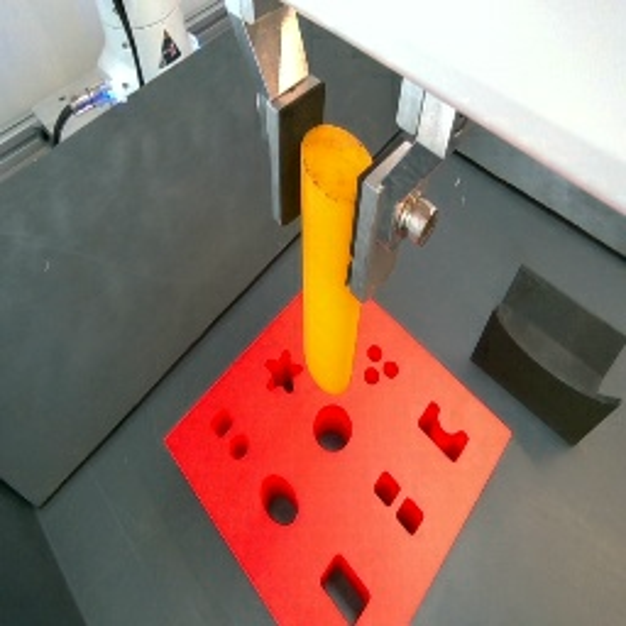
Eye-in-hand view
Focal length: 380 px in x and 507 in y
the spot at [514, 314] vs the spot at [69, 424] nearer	spot at [69, 424]
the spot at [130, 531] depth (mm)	368
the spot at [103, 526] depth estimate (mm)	370
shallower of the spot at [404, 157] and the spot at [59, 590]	spot at [404, 157]
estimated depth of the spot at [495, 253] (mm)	502
